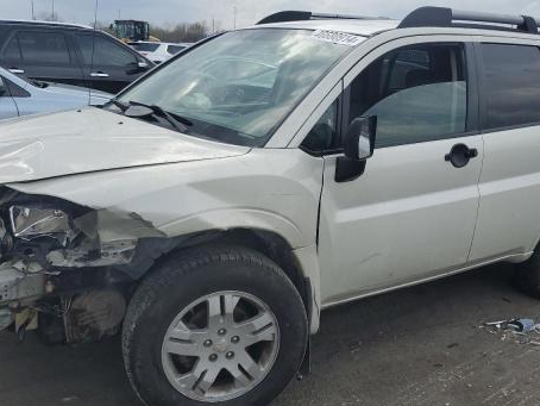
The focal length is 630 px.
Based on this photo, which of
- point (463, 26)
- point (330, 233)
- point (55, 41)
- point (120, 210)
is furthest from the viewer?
point (55, 41)

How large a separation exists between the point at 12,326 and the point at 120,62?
679 cm

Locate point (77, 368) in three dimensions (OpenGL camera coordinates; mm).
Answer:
(-1044, -899, -3459)

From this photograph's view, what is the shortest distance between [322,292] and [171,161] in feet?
3.46

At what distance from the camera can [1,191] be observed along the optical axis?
2.73 meters

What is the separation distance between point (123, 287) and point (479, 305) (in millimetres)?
2778

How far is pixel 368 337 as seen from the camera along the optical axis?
157 inches

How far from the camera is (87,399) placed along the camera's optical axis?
3.17 m

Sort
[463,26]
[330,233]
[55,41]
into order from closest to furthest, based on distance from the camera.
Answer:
[330,233] → [463,26] → [55,41]

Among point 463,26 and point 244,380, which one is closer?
point 244,380

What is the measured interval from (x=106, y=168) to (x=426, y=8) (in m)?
2.13

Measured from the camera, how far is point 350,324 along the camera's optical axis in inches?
164

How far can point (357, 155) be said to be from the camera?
2.99 meters

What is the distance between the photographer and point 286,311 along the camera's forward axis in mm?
2984

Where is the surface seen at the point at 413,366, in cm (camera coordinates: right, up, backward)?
(83, -94, -363)

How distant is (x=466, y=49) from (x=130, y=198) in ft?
7.57

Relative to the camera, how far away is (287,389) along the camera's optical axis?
10.9 feet

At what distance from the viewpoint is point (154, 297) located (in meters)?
2.70

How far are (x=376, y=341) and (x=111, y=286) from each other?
1844 mm

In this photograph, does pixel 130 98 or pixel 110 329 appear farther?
pixel 130 98

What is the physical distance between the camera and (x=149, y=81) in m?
4.17

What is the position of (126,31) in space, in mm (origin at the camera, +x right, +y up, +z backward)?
(-5350, 6396, -23856)

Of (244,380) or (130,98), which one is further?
(130,98)
